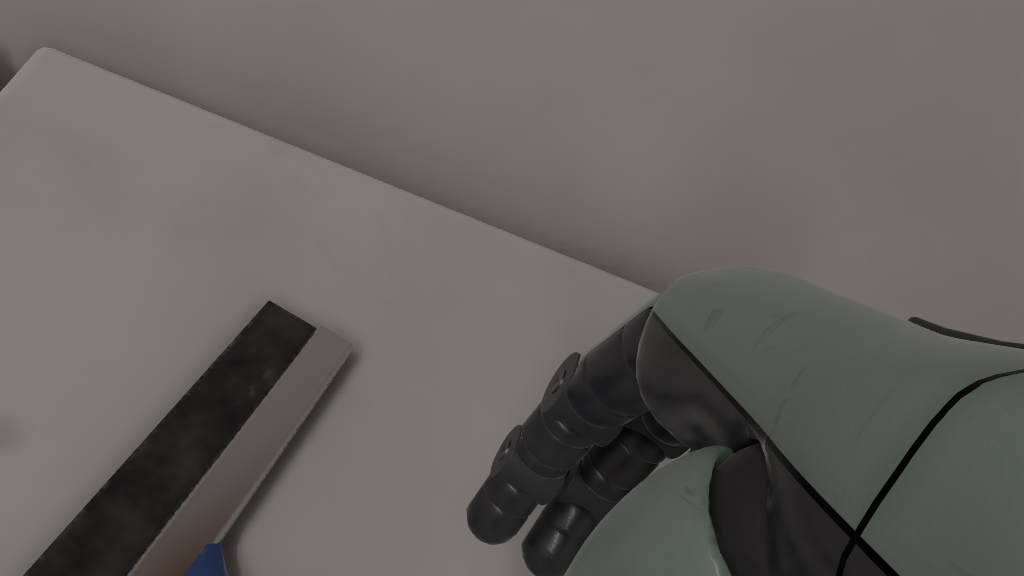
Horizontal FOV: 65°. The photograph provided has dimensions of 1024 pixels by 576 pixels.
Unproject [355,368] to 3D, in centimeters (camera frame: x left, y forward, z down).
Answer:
(6.4, 32.6, 3.3)

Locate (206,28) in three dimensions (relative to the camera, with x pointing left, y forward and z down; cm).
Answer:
(15.1, 39.5, -12.8)

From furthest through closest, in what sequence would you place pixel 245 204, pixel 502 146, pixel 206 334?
pixel 502 146 → pixel 245 204 → pixel 206 334

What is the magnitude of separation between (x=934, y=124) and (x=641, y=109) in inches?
6.41

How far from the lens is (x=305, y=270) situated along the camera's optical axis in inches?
13.74

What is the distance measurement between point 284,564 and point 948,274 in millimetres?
450

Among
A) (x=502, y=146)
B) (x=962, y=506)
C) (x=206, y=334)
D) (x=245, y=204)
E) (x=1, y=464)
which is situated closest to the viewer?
(x=962, y=506)

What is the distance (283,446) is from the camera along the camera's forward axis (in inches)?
10.72

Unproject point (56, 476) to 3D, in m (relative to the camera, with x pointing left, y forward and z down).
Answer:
(0.137, 0.242, 0.057)

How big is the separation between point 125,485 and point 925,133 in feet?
1.397

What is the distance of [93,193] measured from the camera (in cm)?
32.1

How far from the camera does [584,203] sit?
0.473 meters

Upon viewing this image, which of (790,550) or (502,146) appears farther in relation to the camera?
(502,146)

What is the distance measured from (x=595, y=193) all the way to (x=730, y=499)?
39.1 cm

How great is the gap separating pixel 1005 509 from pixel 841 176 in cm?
44.0

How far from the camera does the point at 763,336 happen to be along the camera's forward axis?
9.9 cm

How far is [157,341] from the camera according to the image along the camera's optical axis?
0.951 ft

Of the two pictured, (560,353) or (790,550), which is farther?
(560,353)

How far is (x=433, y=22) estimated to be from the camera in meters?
0.395

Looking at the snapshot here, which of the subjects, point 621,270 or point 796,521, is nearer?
point 796,521

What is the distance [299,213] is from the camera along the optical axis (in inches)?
14.62

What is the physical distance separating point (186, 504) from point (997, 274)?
0.501 meters

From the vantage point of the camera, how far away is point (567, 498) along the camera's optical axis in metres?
0.197
